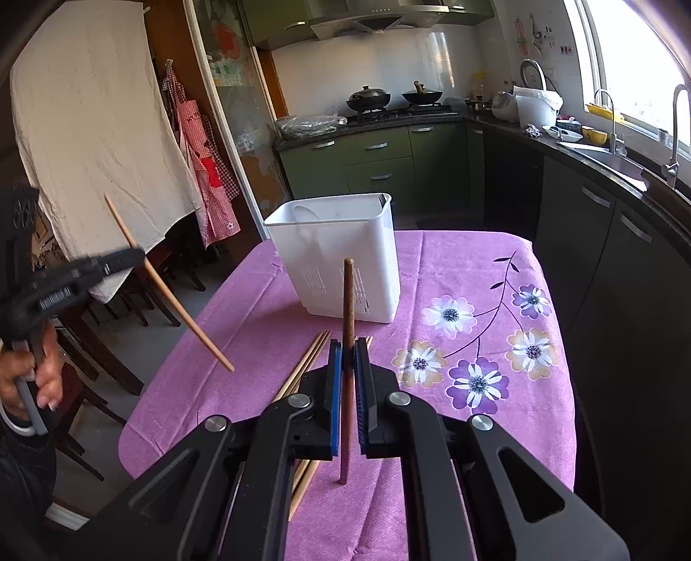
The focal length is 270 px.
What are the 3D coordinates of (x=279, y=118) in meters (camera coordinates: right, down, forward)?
(-0.502, -1.313, 1.756)

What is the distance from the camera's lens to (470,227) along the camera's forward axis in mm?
1702

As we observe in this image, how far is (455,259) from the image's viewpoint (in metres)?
0.417

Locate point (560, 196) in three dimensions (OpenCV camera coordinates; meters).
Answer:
(0.776, -0.316, 0.676)

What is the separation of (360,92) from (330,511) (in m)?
2.018

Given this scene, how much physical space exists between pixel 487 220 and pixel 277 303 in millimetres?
1575

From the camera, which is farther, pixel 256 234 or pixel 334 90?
pixel 334 90

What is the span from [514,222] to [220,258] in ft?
7.410

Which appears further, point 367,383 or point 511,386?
point 511,386

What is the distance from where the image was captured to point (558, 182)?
2.163ft

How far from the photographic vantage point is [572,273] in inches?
27.28

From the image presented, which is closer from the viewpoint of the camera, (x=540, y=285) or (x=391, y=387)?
(x=391, y=387)

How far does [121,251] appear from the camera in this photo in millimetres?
162

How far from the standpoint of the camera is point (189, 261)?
196.9 centimetres

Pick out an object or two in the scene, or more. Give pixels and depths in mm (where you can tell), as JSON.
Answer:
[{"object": "pink flowered cloth", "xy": [475, 302], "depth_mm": 336}, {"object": "sink counter", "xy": [605, 151]}, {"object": "dark brown chopstick", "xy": [348, 302]}, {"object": "white slotted utensil holder", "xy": [341, 255]}]

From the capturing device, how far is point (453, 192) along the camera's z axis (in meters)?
1.741

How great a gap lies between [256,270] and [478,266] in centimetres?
42.4

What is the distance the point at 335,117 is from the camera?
1.602 meters
